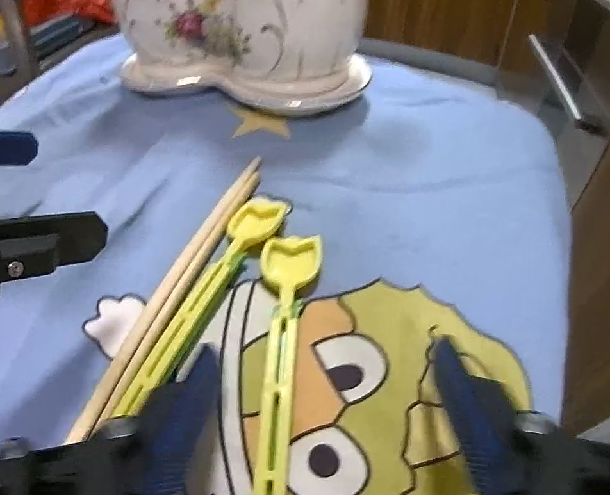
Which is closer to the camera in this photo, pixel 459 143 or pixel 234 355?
pixel 234 355

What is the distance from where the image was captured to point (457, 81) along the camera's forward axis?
1425 mm

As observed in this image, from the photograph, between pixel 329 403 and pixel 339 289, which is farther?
pixel 339 289

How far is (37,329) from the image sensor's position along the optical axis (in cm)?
13.8

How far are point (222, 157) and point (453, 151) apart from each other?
13.6 cm

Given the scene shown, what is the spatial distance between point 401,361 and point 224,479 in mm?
74

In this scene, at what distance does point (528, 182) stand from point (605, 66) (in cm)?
52.0

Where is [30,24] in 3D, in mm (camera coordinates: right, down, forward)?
(-479, -381, 473)

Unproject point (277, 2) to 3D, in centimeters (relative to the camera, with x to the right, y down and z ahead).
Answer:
(-1.5, -12.3, 17.1)

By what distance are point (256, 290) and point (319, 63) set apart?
0.133 metres

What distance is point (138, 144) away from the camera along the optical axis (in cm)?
21.9

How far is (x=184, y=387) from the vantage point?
0.099 metres

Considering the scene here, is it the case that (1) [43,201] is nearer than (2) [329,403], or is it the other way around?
(2) [329,403]

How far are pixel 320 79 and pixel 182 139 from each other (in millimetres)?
88

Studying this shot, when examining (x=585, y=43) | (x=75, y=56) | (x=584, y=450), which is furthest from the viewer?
(x=585, y=43)

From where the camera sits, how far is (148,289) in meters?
0.155

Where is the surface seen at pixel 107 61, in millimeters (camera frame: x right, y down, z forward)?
(-181, -168, 298)

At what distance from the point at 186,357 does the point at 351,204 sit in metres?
0.104

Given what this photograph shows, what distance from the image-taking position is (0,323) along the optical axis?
0.452ft

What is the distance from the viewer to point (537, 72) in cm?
83.7

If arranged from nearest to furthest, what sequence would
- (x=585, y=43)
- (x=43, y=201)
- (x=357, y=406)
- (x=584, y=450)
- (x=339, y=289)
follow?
1. (x=584, y=450)
2. (x=357, y=406)
3. (x=339, y=289)
4. (x=43, y=201)
5. (x=585, y=43)

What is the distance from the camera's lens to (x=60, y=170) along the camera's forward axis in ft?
0.673

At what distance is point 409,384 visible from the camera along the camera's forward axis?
5.07 inches
